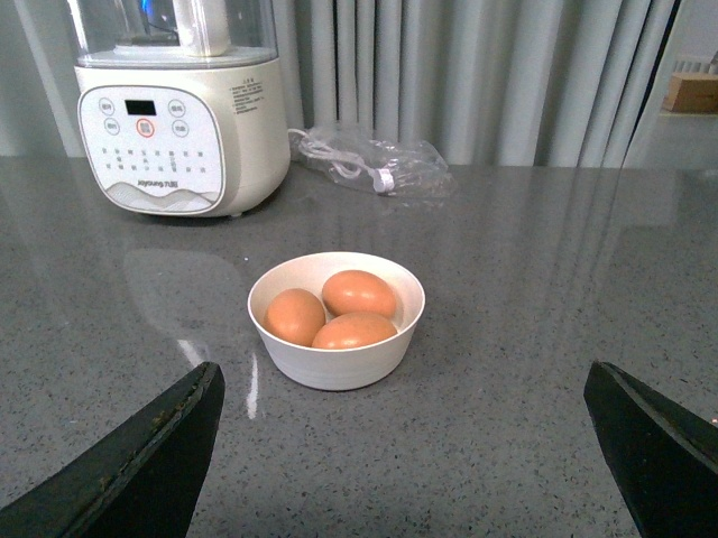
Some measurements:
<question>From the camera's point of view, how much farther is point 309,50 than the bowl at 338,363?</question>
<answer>Approximately 39.2 centimeters</answer>
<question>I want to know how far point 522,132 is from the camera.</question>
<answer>Approximately 68.6 centimeters</answer>
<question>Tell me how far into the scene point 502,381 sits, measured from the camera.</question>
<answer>Approximately 29.6 centimeters</answer>
